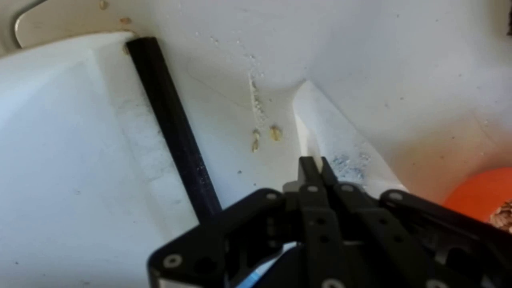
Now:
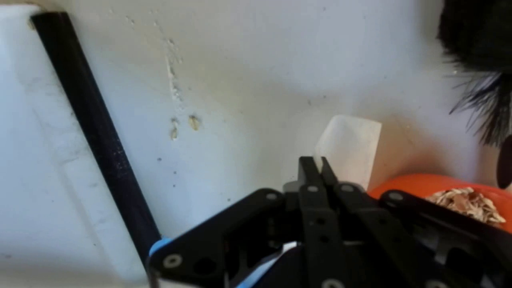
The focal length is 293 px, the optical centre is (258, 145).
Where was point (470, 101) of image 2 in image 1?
out of view
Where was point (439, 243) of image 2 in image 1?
on the gripper
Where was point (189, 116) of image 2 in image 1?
[270, 127]
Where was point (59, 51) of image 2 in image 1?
[150, 72]
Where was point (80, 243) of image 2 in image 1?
hidden
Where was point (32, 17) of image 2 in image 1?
[126, 43]
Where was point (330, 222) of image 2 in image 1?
on the gripper
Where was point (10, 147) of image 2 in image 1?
[97, 169]
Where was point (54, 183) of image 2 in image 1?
[138, 202]
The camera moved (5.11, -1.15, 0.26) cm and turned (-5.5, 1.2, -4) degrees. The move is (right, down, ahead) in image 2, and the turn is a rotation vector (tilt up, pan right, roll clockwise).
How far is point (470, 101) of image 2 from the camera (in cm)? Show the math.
In image 1: out of view, so can't triangulate
Depth by eye ≈ 19.6 cm
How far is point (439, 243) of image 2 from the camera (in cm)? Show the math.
In image 1: it moves with the camera, so can't triangulate
Depth by eye ≈ 10.5 cm
